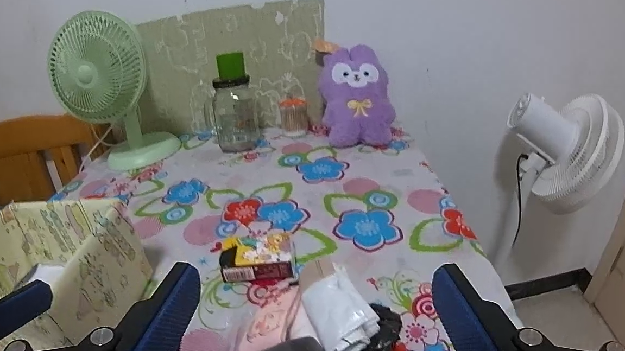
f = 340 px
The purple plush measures 12 centimetres across.
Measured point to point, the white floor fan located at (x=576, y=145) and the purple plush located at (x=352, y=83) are 49 centimetres apart.
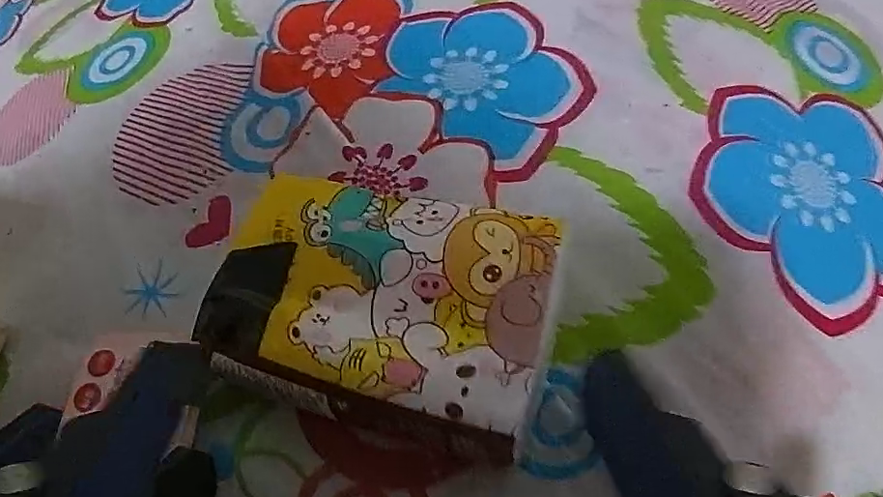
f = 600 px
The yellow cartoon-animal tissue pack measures 5 centimetres across.
